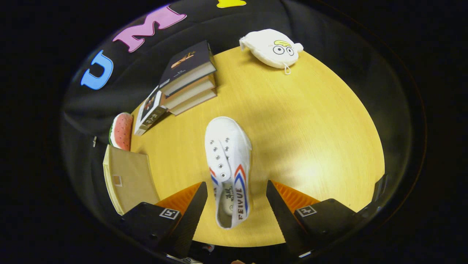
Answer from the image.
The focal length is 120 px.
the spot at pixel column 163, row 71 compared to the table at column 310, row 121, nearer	The table at column 310, row 121
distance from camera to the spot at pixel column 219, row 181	19.4 cm
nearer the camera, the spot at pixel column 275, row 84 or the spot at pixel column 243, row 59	The spot at pixel column 275, row 84
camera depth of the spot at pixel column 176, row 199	9.3 cm
